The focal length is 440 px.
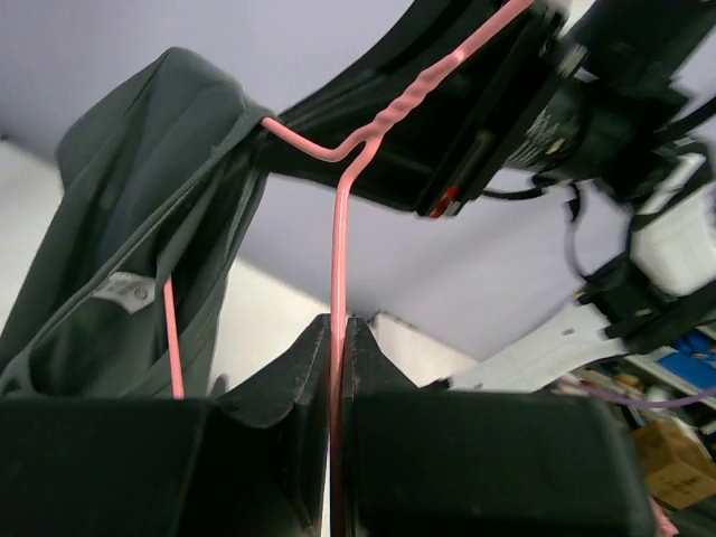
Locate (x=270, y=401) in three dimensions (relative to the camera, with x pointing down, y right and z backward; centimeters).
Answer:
(2.2, -1.5, -7.7)

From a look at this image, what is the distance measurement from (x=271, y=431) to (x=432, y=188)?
0.161 m

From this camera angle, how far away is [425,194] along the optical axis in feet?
0.668

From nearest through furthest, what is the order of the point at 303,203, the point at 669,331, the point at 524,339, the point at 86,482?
the point at 86,482
the point at 669,331
the point at 524,339
the point at 303,203

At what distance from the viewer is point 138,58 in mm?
615

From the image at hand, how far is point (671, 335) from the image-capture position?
430mm

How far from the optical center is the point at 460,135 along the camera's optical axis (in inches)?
7.13

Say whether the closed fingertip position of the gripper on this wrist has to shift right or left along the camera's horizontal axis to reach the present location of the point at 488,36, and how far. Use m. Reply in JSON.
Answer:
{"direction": "right", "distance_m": 0.053}

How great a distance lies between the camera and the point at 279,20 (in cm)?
57.7

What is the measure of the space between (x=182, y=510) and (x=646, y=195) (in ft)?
0.959

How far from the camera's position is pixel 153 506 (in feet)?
0.106

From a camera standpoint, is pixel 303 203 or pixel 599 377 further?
pixel 599 377

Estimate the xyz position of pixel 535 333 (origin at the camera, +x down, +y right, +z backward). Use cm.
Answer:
(6.8, 21.2, -50.8)

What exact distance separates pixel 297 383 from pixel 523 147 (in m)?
0.167

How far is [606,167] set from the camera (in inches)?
9.64

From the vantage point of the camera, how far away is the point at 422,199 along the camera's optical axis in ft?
0.675

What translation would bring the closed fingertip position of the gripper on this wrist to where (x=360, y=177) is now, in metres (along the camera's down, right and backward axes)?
(-0.061, 0.009, -0.048)

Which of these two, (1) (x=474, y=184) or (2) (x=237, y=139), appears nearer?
(2) (x=237, y=139)

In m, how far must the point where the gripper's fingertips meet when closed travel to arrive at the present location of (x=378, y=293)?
0.679

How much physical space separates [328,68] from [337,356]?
0.580 metres

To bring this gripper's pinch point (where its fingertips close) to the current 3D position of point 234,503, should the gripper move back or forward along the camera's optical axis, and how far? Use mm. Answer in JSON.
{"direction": "back", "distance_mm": 98}

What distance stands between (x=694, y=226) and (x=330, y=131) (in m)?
0.335

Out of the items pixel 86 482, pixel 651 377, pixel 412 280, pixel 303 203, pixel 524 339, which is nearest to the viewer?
pixel 86 482

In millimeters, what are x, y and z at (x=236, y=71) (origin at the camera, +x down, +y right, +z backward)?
(-290, -166, -617)

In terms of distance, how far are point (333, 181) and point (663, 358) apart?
95.34 inches

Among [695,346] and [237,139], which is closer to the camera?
[237,139]

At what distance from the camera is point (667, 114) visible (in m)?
0.225
